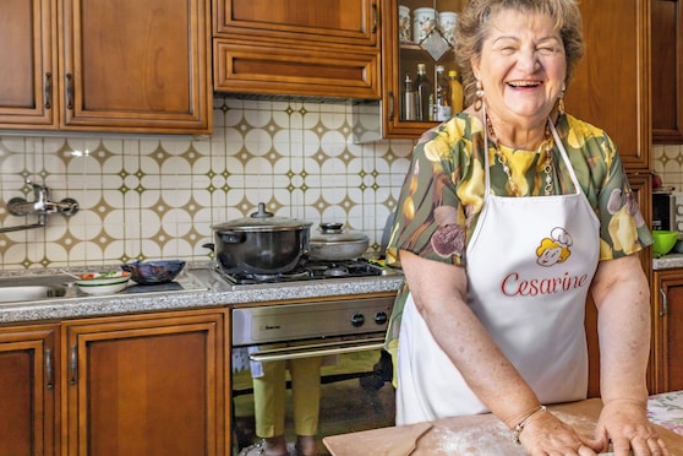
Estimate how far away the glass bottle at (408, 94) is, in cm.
276.8
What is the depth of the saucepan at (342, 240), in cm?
262.9
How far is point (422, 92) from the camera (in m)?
2.811
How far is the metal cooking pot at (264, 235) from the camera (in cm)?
233.0
